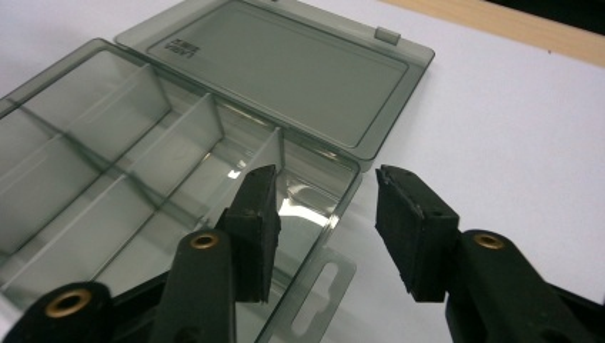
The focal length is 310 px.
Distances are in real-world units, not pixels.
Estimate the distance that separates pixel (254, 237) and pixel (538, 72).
0.284 meters
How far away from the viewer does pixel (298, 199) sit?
0.189 meters
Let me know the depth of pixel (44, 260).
0.132 meters
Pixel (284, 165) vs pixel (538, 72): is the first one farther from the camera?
no
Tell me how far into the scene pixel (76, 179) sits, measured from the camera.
0.181 meters
